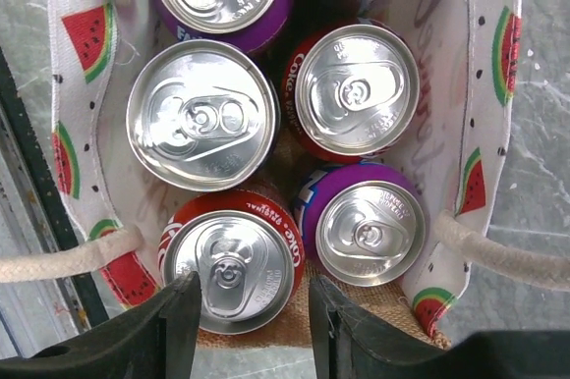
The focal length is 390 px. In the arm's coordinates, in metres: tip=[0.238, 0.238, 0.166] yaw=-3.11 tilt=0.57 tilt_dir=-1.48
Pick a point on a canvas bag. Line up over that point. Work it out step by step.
Canvas bag: pixel (71, 167)
Going straight down, the gripper lands at: (262, 269)
Error right in the image ≈ -0.077 m
Error up in the image ≈ 0.039 m
Image right, in the arm's axes = (cos(yaw), sin(yaw)) = (cos(-3.11), sin(-3.11)) = (-1.000, -0.032)
Image up, in the arm's axes = (-sin(yaw), cos(yaw)) = (0.032, -1.000)
Move = error right × image right + error up × image up = -0.077 × (-1.000, -0.032) + 0.039 × (0.032, -1.000) = (0.078, -0.037) m
New position = tip + move = (0.238, 0.238) + (0.078, -0.037) = (0.316, 0.201) m
Length of the move = √(0.078² + (-0.037)²) = 0.086 m
Lined up already (within 0.02 m)? 0.086 ≥ 0.02, so no
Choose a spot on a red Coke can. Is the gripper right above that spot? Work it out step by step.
Red Coke can: pixel (231, 275)
Going straight down, the gripper lands at: (262, 269)
Error right in the image ≈ -0.012 m
Error up in the image ≈ -0.002 m
Image right, in the arm's axes = (cos(yaw), sin(yaw)) = (cos(-3.11), sin(-3.11)) = (-1.000, -0.032)
Image up, in the arm's axes = (-sin(yaw), cos(yaw)) = (0.032, -1.000)
Move = error right × image right + error up × image up = -0.012 × (-1.000, -0.032) + (-0.002) × (0.032, -1.000) = (0.012, 0.002) m
New position = tip + move = (0.238, 0.238) + (0.012, 0.002) = (0.250, 0.240) m
Length of the move = √(0.012² + 0.002²) = 0.012 m
Lined up (within 0.02 m)? 0.012 < 0.02, so yes
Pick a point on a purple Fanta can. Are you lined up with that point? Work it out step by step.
Purple Fanta can: pixel (366, 231)
Going straight down, the gripper lands at: (262, 269)
Error right in the image ≈ 0.047 m
Error up in the image ≈ 0.007 m
Image right, in the arm's axes = (cos(yaw), sin(yaw)) = (cos(-3.11), sin(-3.11)) = (-1.000, -0.032)
Image up, in the arm's axes = (-sin(yaw), cos(yaw)) = (0.032, -1.000)
Move = error right × image right + error up × image up = 0.047 × (-1.000, -0.032) + 0.007 × (0.032, -1.000) = (-0.047, -0.009) m
New position = tip + move = (0.238, 0.238) + (-0.047, -0.009) = (0.191, 0.229) m
Length of the move = √((-0.047)² + (-0.009)²) = 0.048 m
Lined up (within 0.02 m)? 0.048 ≥ 0.02, so no
